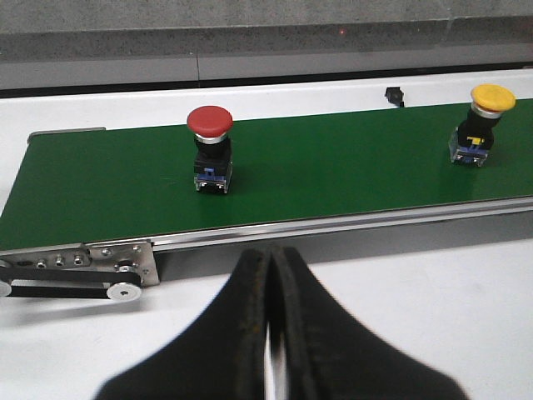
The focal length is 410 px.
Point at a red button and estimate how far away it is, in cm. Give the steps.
Position in the image: (208, 121)
Edge pixels: (187, 121), (232, 121)
Span in pixels = 232 − 187 = 45 px
True span ≈ 3.6 cm
Depth = focal length × true span ÷ span in pixels = 410 × 3.6 ÷ 45 = 32.8 cm
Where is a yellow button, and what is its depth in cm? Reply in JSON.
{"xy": [493, 97], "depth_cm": 36.5}
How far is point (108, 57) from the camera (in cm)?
57.2
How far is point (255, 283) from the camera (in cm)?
9.5
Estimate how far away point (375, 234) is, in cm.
44.0
